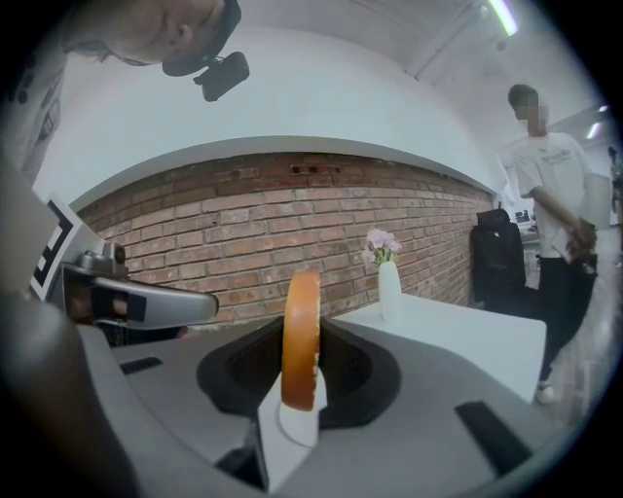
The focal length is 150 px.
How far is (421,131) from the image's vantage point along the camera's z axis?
2.029 ft

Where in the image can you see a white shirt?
(551, 173)

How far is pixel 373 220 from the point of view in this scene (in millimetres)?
623

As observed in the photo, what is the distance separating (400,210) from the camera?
673mm

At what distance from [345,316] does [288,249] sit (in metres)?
0.339

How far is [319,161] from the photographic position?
0.580 m

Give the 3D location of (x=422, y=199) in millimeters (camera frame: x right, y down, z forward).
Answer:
(687, -286, 731)

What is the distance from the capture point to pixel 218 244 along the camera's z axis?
46.8 cm

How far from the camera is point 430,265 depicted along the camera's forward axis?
709mm

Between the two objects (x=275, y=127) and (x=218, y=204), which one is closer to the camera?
(x=275, y=127)

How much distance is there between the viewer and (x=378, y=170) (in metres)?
0.656

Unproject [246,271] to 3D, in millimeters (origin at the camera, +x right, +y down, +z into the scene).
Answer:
(-216, 86, 489)

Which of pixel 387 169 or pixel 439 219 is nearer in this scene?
pixel 387 169

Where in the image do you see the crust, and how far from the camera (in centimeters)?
(300, 336), 8.3 centimeters

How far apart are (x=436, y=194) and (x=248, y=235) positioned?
1163 millimetres

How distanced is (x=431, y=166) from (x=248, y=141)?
3.334 ft

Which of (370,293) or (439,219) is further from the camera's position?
(439,219)

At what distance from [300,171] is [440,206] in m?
0.954

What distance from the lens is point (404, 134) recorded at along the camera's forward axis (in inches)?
22.26
